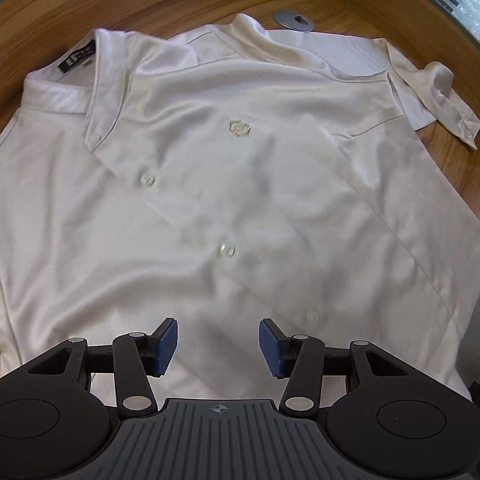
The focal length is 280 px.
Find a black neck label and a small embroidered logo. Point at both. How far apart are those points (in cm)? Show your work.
Black neck label: pixel (76, 59), depth ≈ 20.0 cm
Small embroidered logo: pixel (239, 129), depth ≈ 20.9 cm
Offset across the image ≈ 19.1 cm
Depth offset = 20.9 - 20.0 = 0.9 cm
Total distance = sqrt(offset across the image^2 + depth offset^2) = sqrt(19.1^2 + 0.9^2) = 19.1 cm
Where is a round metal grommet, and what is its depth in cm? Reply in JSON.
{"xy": [293, 24], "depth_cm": 24.4}
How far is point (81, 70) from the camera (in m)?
0.205
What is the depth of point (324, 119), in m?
0.216
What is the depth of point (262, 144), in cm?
20.9
